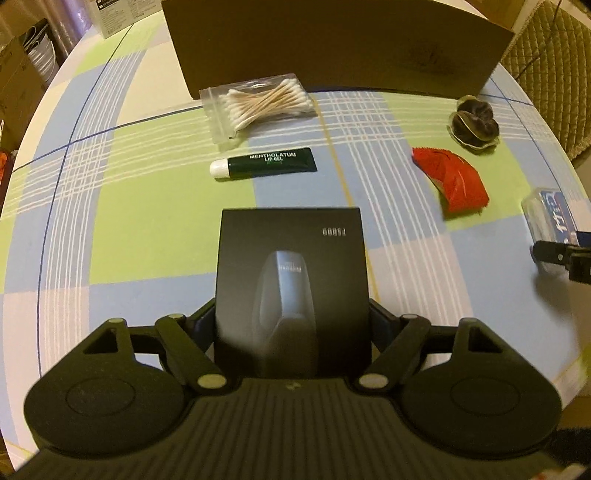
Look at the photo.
**What is the depth value of the point at x=196, y=235?**
19cm

**Nearer to camera: the point at x=423, y=130, or the point at x=317, y=44?**
the point at x=317, y=44

**the point at x=228, y=365 further from lens than the point at x=141, y=205
True or false?**
false

**Which would the camera see as farther away: the point at x=320, y=285 or the point at x=207, y=172?**
the point at x=207, y=172

